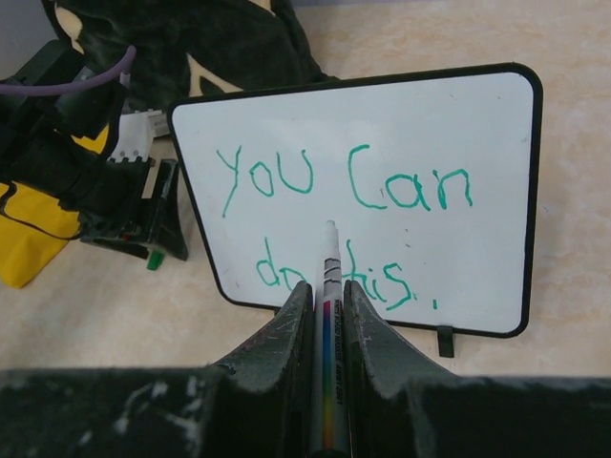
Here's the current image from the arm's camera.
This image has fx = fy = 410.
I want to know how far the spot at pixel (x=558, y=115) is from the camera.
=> 44.1 cm
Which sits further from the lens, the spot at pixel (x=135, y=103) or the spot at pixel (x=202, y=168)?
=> The spot at pixel (x=135, y=103)
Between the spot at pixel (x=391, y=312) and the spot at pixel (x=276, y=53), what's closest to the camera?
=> The spot at pixel (x=391, y=312)
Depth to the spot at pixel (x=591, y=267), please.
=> 35.2 cm
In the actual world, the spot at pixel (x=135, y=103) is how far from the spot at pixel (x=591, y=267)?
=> 57.4 cm
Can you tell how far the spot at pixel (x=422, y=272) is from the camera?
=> 32.6 cm
